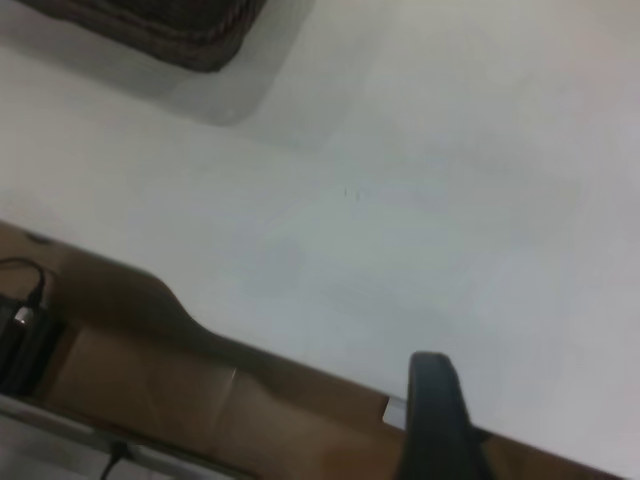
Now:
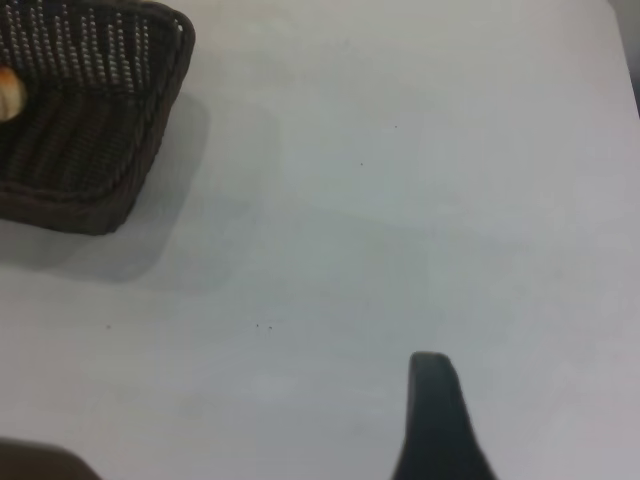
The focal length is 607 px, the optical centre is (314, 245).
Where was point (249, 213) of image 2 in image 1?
[356, 72]
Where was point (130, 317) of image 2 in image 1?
[224, 162]
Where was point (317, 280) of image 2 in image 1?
[414, 158]
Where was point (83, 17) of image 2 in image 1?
out of view
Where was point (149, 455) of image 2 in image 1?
[228, 295]
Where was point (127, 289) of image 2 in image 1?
[224, 133]
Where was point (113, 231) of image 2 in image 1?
[217, 70]
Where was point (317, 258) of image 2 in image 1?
[418, 134]
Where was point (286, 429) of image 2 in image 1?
[356, 298]
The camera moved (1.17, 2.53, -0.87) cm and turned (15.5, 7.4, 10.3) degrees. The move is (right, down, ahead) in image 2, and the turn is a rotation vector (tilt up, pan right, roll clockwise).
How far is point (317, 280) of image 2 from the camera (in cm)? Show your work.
Same point in image 1: (414, 158)
Lens distortion: small
Without the rotation = (414, 158) rotated by (-15.5, -7.4, -10.3) degrees = (332, 313)
Disparity in y = 313 - 280 = 33 px
Pixels from centre = 313 - 245 = 68 px
Depth = (focal length * move down - pixels from centre * move ahead) / disparity = (607 * 2.53 - 68 * (-0.87)) / 33 = (1535.71 - (-59.16)) / 33 = 1594.87 / 33 = 48.3 cm
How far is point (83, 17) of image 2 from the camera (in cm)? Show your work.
Same point in image 1: out of view, so can't triangulate
Depth: about 48.0 cm
